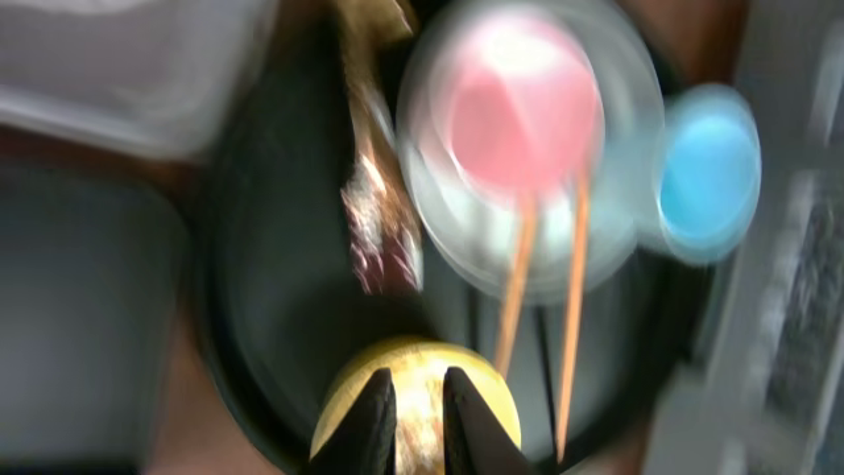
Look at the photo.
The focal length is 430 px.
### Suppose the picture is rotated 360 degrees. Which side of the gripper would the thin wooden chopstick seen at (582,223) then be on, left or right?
right

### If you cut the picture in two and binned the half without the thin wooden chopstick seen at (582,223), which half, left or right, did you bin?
left

